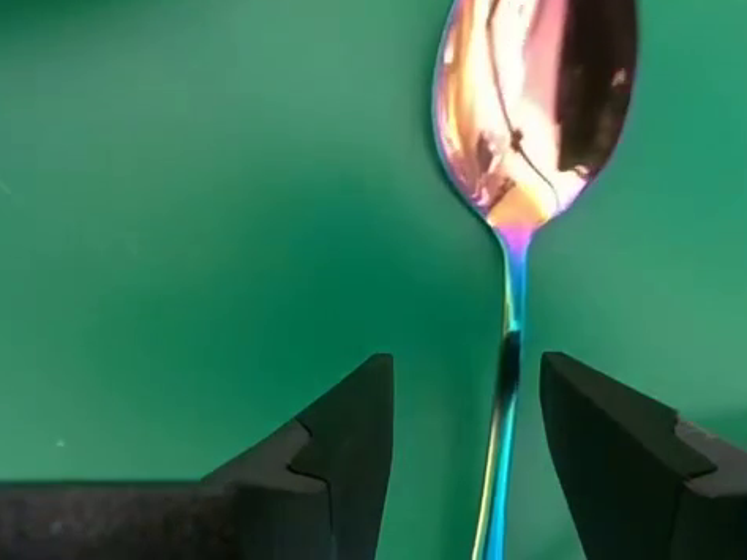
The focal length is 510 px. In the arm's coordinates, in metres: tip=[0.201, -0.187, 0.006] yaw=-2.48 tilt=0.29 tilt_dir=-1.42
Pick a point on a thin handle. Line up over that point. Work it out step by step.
Thin handle: at (507, 355)
Where the gripper would land: (453, 349)
Offset right in the image: about 0.014 m
Offset up in the image: about -0.002 m
Image right, in the arm's axes = (cos(yaw), sin(yaw)) = (cos(-2.48), sin(-2.48)) = (-0.789, -0.614)
Image up, in the arm's axes = (-sin(yaw), cos(yaw)) = (0.614, -0.789)
Move = offset right * image right + offset up * image up = 0.014 * (-0.789, -0.614) + (-0.002) * (0.614, -0.789) = (-0.012, -0.007) m
New position = tip + move = (0.201, -0.187) + (-0.012, -0.007) = (0.189, -0.194) m
Distance to move = sqrt((-0.012)^2 + (-0.007)^2) = 0.014 m
Lined up already (within 0.02 m)? 0.014 < 0.02, so yes
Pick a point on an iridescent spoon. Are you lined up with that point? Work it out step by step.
Iridescent spoon: at (533, 103)
Where the gripper would land: (453, 349)
Offset right in the image: about 0.014 m
Offset up in the image: about 0.056 m
Image right, in the arm's axes = (cos(yaw), sin(yaw)) = (cos(-2.48), sin(-2.48)) = (-0.789, -0.614)
Image up, in the arm's axes = (-sin(yaw), cos(yaw)) = (0.614, -0.789)
Move = offset right * image right + offset up * image up = 0.014 * (-0.789, -0.614) + 0.056 * (0.614, -0.789) = (0.023, -0.053) m
New position = tip + move = (0.201, -0.187) + (0.023, -0.053) = (0.224, -0.240) m
Distance to move = sqrt(0.023^2 + (-0.053)^2) = 0.058 m
Lined up (within 0.02 m)? 0.058 >= 0.02, so no
